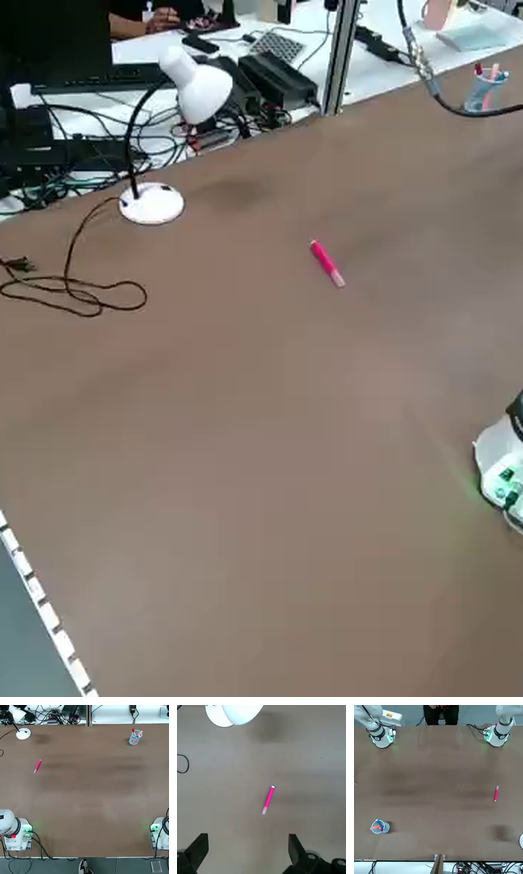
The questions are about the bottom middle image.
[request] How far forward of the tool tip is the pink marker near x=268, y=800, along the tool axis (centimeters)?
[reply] 43.9cm
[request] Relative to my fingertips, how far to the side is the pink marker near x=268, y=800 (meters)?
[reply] right 0.052m
